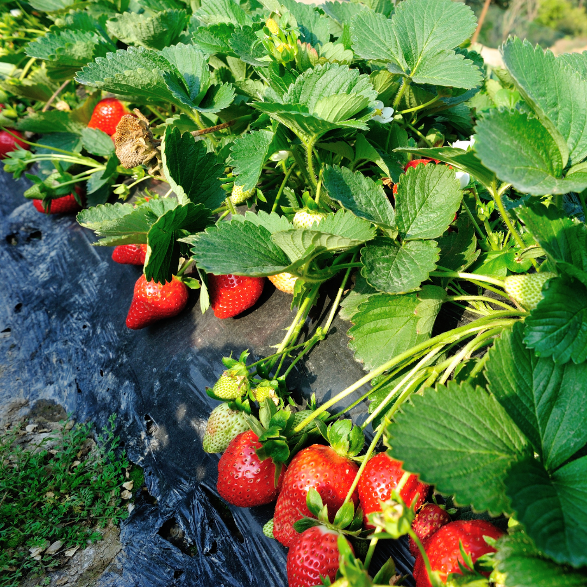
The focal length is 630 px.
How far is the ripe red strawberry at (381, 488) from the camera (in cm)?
27.9
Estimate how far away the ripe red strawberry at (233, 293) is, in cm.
38.8
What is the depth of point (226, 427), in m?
0.338
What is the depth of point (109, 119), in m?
0.580
